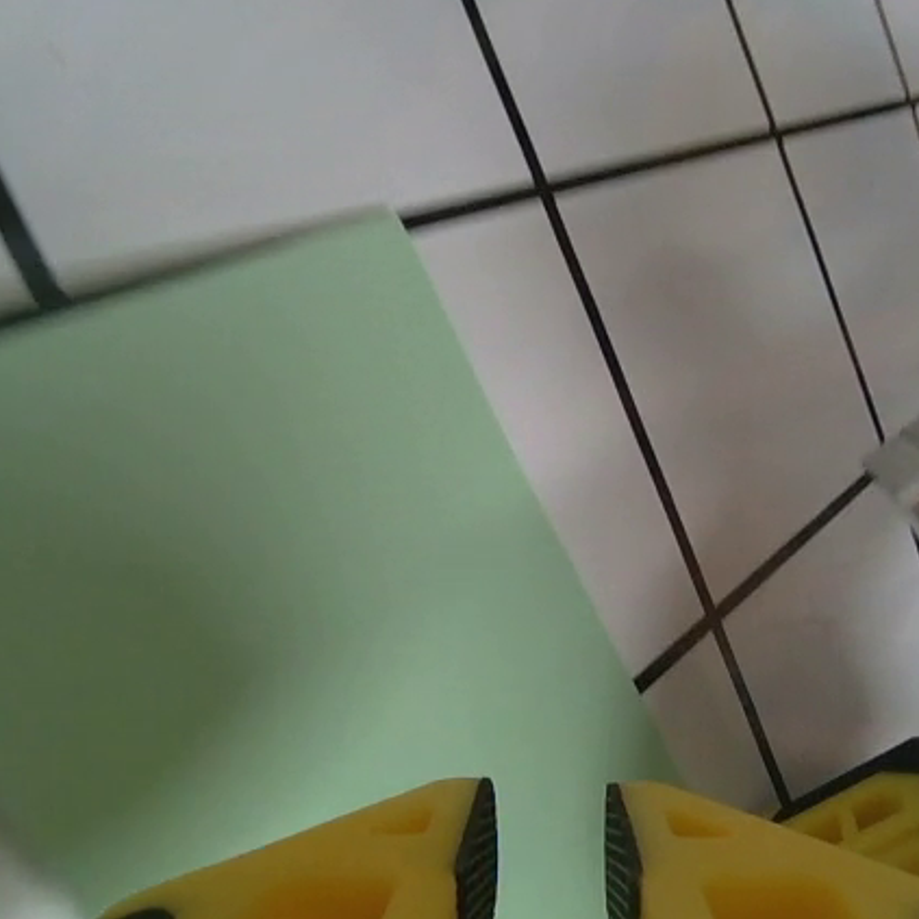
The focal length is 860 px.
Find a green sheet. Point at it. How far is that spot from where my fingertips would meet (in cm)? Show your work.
Where the fingertips would meet: at (552, 819), depth: about 9.4 cm
Green sheet: at (207, 557), depth: about 12.3 cm
Ahead = object depth - fingertip depth = 12.3 - 9.4 = 2.9 cm
Right of the fingertips: about -4.9 cm
Down from the fingertips: about -2.7 cm
Distance = sqrt(ahead^2 + right^2 + down^2) = sqrt(2.9^2 + (-4.9)^2 + (-2.7)^2) = 6.3 cm
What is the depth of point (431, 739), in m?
0.143
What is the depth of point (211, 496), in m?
0.124
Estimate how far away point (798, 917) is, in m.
0.070
